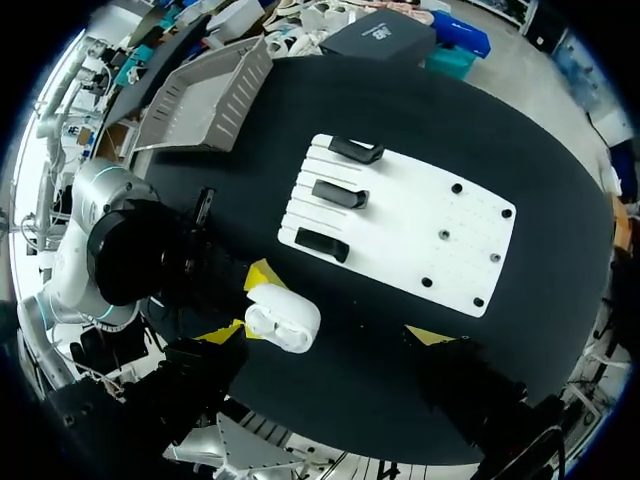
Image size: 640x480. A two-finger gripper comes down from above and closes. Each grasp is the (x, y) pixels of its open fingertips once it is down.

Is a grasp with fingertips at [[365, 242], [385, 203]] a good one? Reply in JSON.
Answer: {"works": false, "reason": "slips"}

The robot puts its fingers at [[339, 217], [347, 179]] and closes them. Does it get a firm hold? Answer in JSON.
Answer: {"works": true}

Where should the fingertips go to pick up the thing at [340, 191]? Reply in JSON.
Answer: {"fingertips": [[337, 214], [348, 182]]}

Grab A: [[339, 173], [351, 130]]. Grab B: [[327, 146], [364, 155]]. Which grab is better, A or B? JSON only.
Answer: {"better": "A", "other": "finger_hits_object"}

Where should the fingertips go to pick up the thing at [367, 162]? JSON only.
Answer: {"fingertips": [[352, 169], [363, 140]]}

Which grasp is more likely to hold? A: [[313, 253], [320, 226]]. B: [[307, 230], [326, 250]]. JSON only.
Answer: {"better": "A", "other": "too_narrow"}

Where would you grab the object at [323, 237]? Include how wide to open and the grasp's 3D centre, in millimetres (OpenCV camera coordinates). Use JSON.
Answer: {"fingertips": [[320, 259], [331, 227]], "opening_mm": 42, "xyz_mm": [2, -9, 257]}

